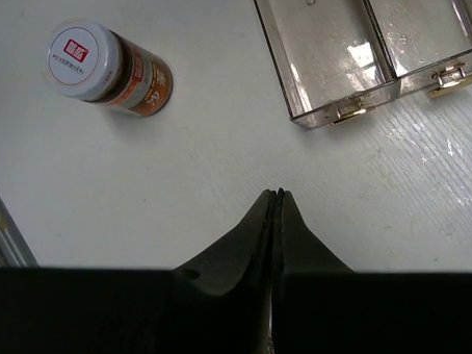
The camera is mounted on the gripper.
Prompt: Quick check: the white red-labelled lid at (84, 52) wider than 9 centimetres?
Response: Nope

